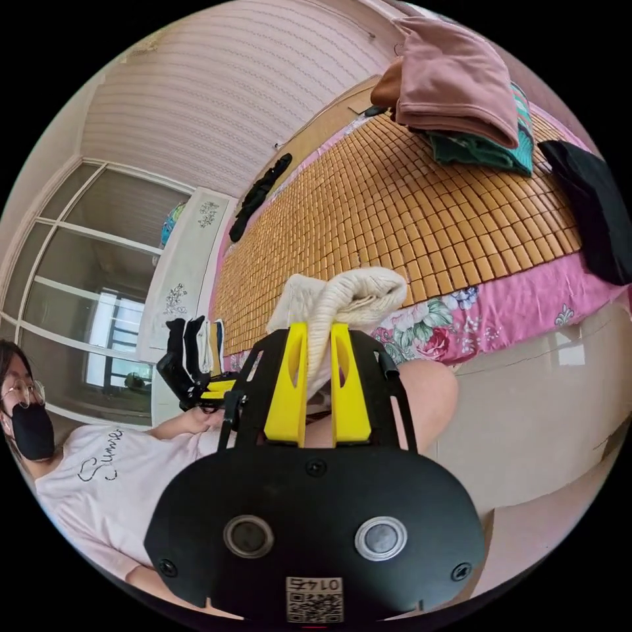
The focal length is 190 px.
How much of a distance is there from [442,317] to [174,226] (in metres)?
2.15

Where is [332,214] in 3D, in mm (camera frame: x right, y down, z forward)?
(54, -308, 481)

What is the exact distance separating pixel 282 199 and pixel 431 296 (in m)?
0.84

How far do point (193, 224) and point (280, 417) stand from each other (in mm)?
1954

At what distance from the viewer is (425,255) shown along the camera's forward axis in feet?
0.90

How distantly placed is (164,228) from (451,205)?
2300 mm

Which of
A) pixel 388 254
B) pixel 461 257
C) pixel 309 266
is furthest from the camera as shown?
pixel 309 266

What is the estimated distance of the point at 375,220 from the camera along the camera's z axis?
1.195 ft

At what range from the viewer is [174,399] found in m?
1.10

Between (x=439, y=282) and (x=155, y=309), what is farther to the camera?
(x=155, y=309)

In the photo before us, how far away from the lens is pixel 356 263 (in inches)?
15.05

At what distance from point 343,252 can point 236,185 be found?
192.3 centimetres

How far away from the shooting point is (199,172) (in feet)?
4.17

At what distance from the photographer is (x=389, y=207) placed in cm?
34.2

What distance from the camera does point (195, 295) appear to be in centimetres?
127.9

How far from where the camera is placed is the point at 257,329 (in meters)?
0.65

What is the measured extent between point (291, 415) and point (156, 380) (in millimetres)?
1581

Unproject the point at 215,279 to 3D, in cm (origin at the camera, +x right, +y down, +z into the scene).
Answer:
(-82.1, -35.2, 139.1)

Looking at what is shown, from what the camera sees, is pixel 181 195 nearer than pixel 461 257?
No

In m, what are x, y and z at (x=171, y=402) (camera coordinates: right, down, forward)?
(-1.087, 0.614, 1.079)

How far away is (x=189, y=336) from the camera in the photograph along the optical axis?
786 millimetres

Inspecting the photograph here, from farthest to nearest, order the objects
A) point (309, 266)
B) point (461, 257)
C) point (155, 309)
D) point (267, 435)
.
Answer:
point (155, 309) → point (309, 266) → point (461, 257) → point (267, 435)

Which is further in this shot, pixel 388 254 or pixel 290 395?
pixel 388 254
